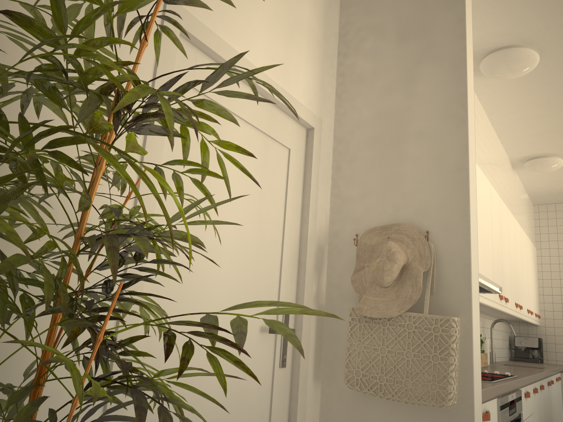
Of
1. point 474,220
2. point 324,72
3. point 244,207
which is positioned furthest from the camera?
point 324,72

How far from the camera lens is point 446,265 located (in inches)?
73.7

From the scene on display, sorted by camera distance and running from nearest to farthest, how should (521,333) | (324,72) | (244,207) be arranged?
(244,207)
(324,72)
(521,333)

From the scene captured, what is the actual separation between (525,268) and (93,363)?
509 centimetres

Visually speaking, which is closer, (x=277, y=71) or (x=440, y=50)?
(x=277, y=71)

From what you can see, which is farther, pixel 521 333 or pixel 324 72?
pixel 521 333

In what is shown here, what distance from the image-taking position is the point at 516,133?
13.9ft

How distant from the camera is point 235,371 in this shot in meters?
1.63

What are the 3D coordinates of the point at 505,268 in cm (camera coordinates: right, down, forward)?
(189, 52, 412)

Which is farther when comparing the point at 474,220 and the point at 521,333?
the point at 521,333

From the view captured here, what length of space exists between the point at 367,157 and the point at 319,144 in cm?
22

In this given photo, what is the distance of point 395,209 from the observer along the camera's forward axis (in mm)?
2041

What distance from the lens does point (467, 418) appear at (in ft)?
5.60

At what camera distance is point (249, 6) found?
180 centimetres

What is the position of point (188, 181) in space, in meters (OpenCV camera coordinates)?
(-0.29, -0.08, 1.51)

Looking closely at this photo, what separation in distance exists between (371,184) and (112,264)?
1.68 m

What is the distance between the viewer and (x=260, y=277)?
1.80 m

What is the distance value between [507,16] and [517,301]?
9.26ft

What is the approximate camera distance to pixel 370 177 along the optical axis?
2.14 m

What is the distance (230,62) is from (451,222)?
142 cm

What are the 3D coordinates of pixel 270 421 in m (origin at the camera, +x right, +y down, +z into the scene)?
(-0.04, 0.78, 1.77)

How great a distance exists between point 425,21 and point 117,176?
1776 millimetres

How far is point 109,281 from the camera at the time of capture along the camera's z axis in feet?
2.04
